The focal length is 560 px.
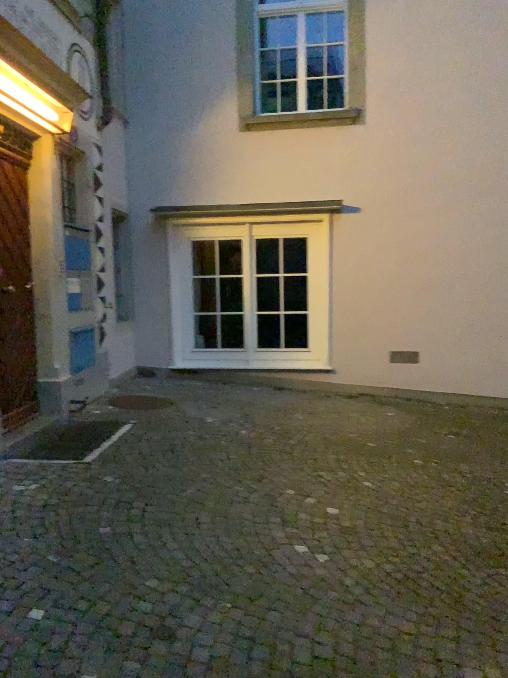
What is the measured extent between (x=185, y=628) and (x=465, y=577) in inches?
56.4

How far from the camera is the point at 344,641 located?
227 centimetres

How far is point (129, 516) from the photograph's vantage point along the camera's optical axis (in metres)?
3.14

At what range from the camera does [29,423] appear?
4684 mm

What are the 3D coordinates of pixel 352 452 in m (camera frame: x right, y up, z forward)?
(0.79, -0.97, 4.49)

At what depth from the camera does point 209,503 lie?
11.1 feet

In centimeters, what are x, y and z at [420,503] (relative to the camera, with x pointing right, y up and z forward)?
(109, -111, 364)

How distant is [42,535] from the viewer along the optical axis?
2.89 metres

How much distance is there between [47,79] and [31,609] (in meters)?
3.78

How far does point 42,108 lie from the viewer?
4.42 m

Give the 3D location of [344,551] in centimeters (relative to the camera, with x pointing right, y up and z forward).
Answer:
(48, -115, 296)

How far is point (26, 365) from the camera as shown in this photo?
4828 mm

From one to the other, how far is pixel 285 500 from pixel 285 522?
11.3 inches

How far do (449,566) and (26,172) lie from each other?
420 centimetres

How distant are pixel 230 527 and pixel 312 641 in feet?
3.11

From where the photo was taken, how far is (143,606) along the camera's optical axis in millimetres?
2381

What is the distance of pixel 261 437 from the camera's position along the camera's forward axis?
473 centimetres

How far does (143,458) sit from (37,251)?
2.01 meters
